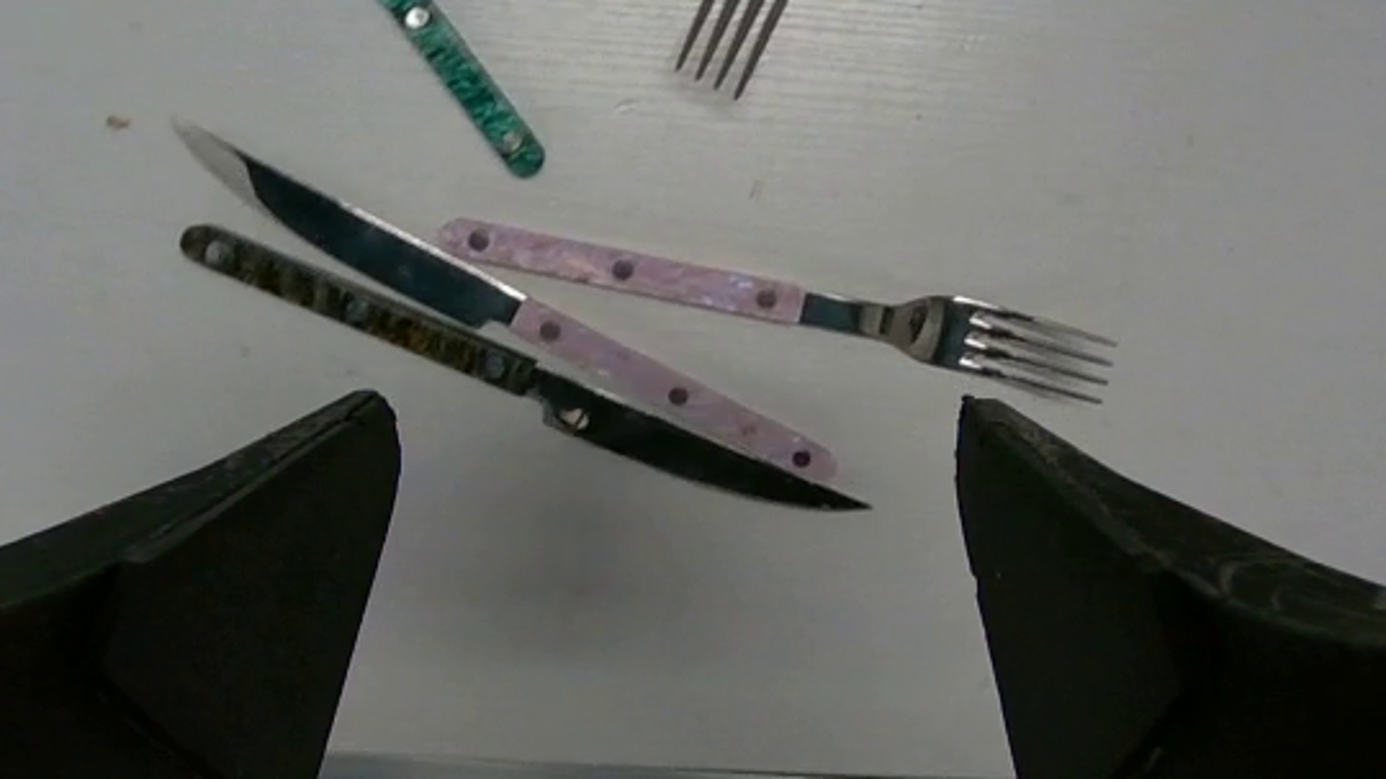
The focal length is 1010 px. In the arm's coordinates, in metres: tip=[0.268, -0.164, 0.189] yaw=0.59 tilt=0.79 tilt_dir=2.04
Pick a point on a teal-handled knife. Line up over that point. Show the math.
Teal-handled knife: at (438, 44)
Where the gripper would land: (634, 302)
Offset right in the picture ≈ -0.059 m
Offset up in the picture ≈ 0.081 m
Picture right, in the arm's axes = (cos(yaw), sin(yaw)) = (cos(0.59), sin(0.59)) = (0.831, 0.556)
Picture up, in the arm's axes = (-sin(yaw), cos(yaw)) = (-0.556, 0.831)
Move = offset right × picture right + offset up × picture up = -0.059 × (0.831, 0.556) + 0.081 × (-0.556, 0.831) = (-0.094, 0.035) m
Goal = tip + move = (0.268, -0.164) + (-0.094, 0.035) = (0.174, -0.129) m
Distance to move = √((-0.094)² + 0.035²) = 0.100 m
Lined up already (within 0.02 m)? 0.100 ≥ 0.02, so no
